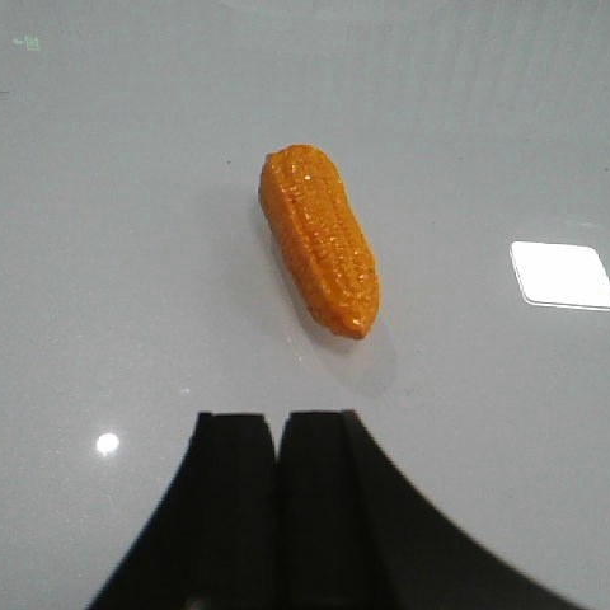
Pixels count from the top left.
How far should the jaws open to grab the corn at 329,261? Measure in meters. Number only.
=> 0.042
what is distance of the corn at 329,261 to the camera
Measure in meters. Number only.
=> 0.295
